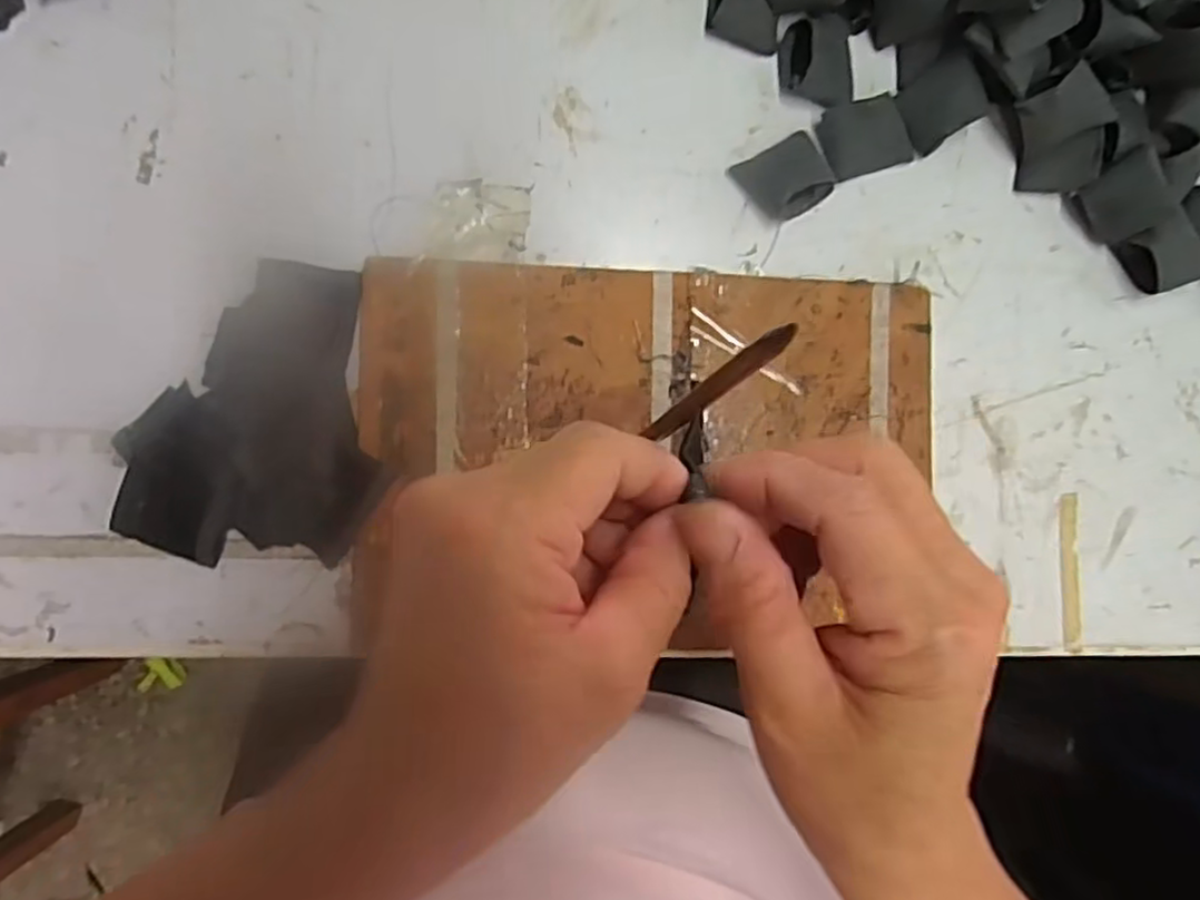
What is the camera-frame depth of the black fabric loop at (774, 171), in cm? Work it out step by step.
Edges: (747, 199), (825, 158)
Physical span parallel to the image plane ~ 4.3 cm
Apparent span = sqrt((825 - 747)**2 + (199 - 158)**2) = 88 px
Focal length ~ 770 px
Depth = focal length * physical span / apparent span = 770 * 4.3 / 88 = 37.6 cm
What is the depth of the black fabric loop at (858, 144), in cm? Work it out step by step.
Edges: (821, 149), (904, 124)
Physical span parallel to the image plane ~ 4.3 cm
Apparent span = sqrt((904 - 821)**2 + (149 - 124)**2) = 87 px
Depth = focal length * physical span / apparent span = 770 * 4.3 / 87 = 38.1 cm
